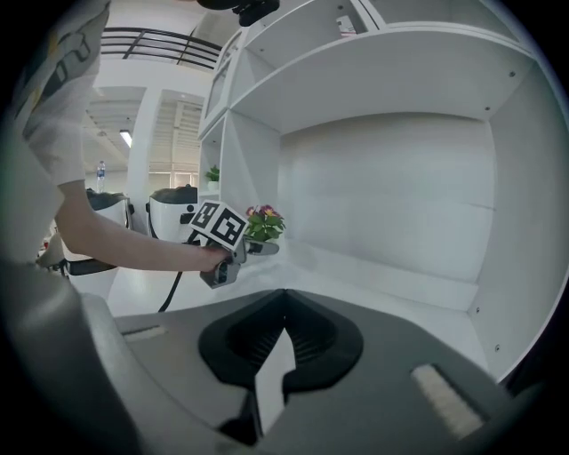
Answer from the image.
Camera-to-pixel (x=191, y=143) range, in cm? No need to be exact. It's roughly 243 cm from the lens.
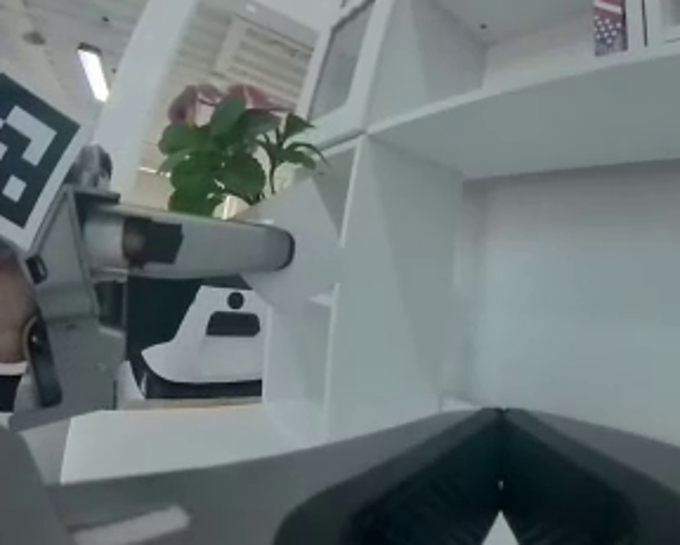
Camera-to-pixel (x=546, y=173) range, in cm? No need to be exact. It's roughly 54 cm from the lens.
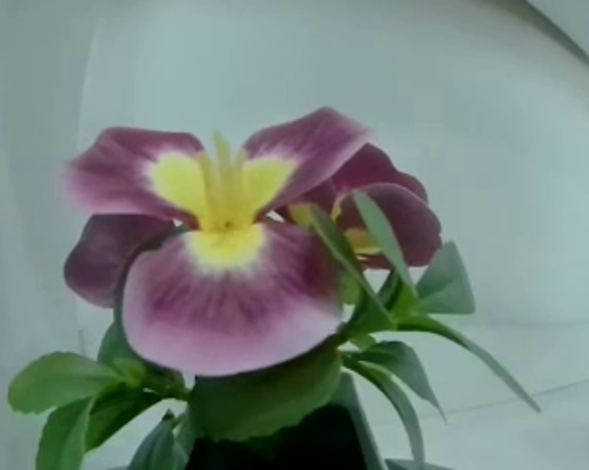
Camera-to-pixel (x=225, y=121) range, in cm? No need to be exact. It's roughly 25 cm from the lens.
